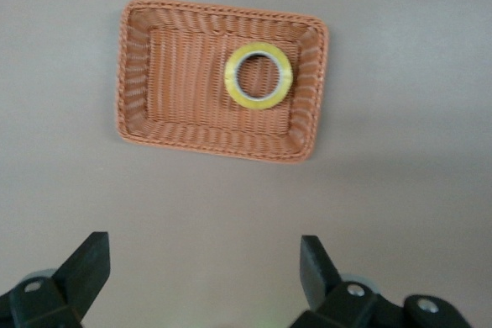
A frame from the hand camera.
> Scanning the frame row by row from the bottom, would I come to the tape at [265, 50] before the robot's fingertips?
No
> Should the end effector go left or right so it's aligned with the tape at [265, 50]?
Right
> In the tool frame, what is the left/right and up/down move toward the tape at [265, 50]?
Right: 7.5 centimeters and up: 16.0 centimeters
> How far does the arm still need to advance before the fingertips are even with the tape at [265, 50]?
Approx. 38.7 centimeters
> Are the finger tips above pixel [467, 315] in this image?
Yes
